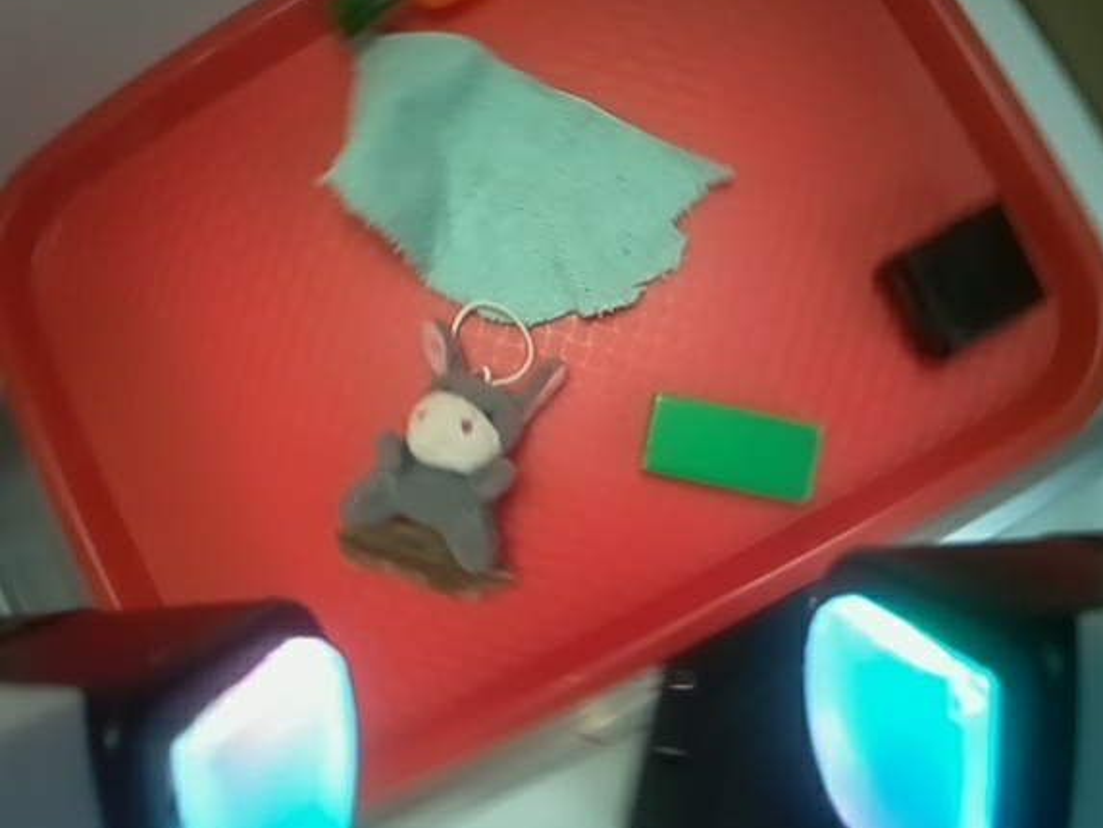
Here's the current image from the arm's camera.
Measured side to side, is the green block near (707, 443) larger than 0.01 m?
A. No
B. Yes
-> B
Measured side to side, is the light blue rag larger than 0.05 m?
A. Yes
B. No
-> A
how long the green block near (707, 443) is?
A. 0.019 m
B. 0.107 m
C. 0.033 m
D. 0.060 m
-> D
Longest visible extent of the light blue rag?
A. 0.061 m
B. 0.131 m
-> B
